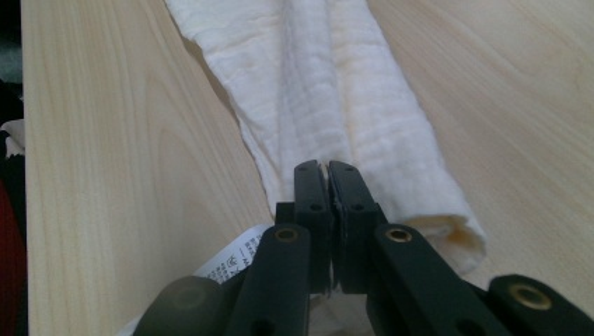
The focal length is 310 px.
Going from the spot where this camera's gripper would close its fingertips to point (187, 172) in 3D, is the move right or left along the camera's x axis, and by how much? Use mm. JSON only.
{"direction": "left", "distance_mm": 58}

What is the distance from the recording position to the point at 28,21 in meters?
0.209

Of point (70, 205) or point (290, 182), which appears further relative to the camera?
point (70, 205)

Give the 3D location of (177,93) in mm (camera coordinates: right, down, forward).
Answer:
(-63, -39, 160)

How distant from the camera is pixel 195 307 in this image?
0.053 m

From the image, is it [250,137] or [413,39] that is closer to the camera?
[250,137]

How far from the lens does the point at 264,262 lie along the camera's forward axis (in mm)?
60

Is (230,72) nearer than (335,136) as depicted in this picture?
No

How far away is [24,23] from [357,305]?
0.904 ft

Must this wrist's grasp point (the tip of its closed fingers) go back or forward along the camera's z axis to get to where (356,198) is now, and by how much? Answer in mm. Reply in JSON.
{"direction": "back", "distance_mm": 35}

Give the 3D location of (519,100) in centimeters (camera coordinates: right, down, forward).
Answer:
(9.7, -3.0, 13.2)

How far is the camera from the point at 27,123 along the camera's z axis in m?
0.163

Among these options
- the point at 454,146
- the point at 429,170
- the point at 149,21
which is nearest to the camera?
the point at 429,170

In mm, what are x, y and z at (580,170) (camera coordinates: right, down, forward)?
(108, 1, 115)

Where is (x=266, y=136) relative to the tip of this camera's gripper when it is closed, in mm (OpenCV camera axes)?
(-21, -19, 8)

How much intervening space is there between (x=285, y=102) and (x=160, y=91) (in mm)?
77

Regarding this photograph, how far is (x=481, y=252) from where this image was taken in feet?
0.285

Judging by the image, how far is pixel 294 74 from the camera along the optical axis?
0.133m

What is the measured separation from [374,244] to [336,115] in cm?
5.6

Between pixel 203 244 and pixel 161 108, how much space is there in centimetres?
7.8

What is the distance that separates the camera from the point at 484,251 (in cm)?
8.8

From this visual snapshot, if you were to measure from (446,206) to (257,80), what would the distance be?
0.330 ft

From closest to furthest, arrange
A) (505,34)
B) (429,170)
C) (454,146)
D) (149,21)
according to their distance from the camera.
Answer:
(429,170) → (454,146) → (505,34) → (149,21)

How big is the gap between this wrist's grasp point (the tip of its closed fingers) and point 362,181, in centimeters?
2.9

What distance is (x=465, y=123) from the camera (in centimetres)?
13.0

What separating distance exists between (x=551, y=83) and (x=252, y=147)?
134mm

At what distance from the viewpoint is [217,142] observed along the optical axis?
142 millimetres
